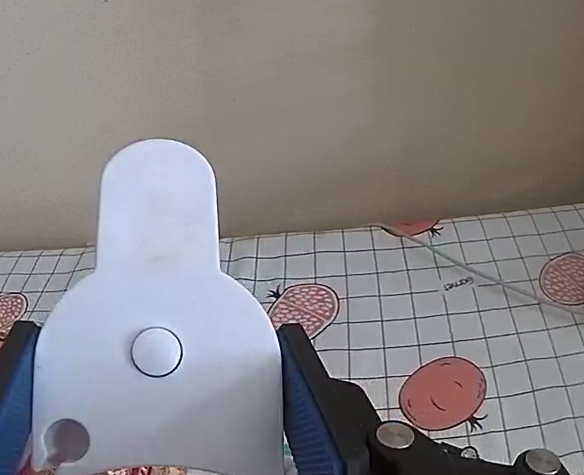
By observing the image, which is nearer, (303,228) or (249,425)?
(249,425)

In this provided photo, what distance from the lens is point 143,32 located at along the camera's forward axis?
1.560 feet

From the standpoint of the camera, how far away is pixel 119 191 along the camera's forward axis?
0.384 feet

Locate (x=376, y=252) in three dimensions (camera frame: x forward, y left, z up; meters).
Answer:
(0.508, -0.083, -0.015)

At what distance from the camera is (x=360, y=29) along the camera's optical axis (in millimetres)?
473

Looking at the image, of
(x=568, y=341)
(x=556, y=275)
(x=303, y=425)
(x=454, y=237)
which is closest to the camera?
(x=303, y=425)

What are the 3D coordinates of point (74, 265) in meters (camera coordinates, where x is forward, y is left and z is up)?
(0.545, 0.238, -0.033)

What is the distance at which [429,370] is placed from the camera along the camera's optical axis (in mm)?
398

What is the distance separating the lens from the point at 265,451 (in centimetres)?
10.6

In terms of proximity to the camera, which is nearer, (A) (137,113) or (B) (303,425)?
(B) (303,425)

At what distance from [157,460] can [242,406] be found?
0.021 m

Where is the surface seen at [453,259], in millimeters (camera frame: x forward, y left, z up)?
(471, -151, -22)

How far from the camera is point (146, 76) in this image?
1.658ft

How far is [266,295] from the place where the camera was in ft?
1.594

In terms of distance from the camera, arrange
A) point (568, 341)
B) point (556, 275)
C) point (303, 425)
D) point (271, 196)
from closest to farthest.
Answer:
point (303, 425) < point (568, 341) < point (556, 275) < point (271, 196)

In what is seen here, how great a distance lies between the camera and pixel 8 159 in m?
0.571

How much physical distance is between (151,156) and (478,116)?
478 mm

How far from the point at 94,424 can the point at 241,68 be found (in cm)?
45.2

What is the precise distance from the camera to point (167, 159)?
12.4cm

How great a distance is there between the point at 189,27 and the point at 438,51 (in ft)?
0.810

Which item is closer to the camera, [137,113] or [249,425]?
[249,425]

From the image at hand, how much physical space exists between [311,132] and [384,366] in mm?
256

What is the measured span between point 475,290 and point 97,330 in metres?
0.409
